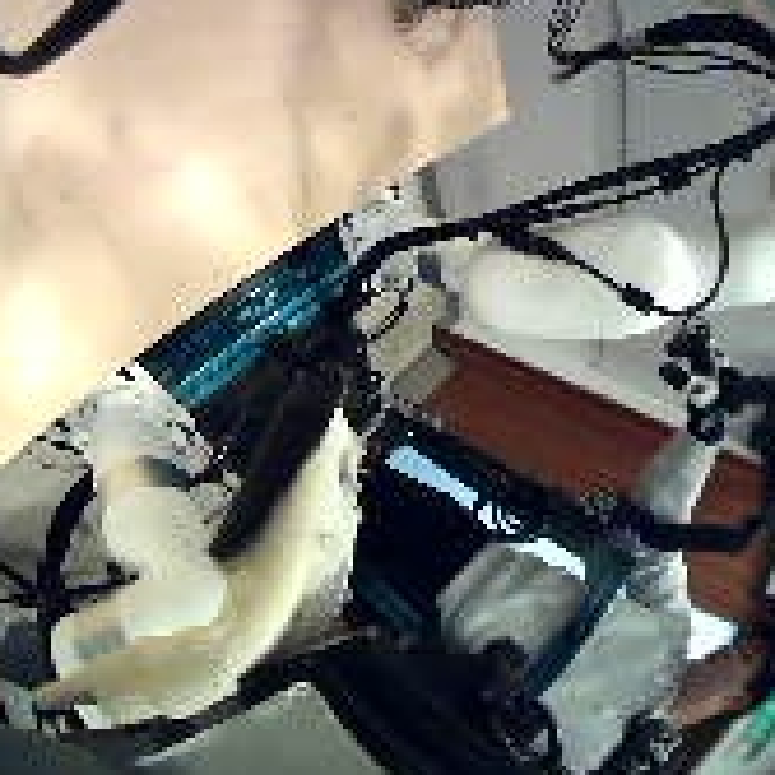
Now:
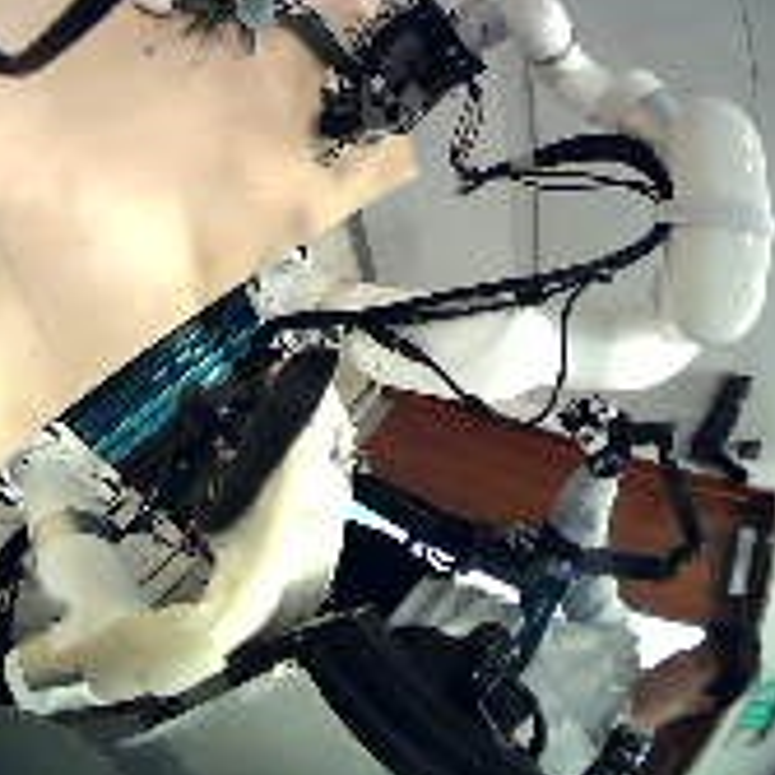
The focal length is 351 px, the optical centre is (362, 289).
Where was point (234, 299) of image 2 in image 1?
[323, 237]
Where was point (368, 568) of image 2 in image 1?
[430, 533]
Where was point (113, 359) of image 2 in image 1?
[192, 300]
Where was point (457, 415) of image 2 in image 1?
[526, 378]
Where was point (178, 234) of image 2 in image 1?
[272, 160]
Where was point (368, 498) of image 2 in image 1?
[440, 455]
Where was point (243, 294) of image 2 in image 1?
[334, 232]
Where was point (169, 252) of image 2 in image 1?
[262, 180]
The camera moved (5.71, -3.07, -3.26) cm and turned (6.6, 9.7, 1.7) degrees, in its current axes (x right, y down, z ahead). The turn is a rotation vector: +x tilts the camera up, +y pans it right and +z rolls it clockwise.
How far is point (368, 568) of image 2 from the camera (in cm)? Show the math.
Match in image 1: (430, 533)
Lens distortion: too large to triangulate
Estimated depth ≈ 64.9 cm
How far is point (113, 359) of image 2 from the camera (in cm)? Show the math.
Match in image 1: (192, 300)
Lens distortion: too large to triangulate
Estimated depth ≈ 35.6 cm
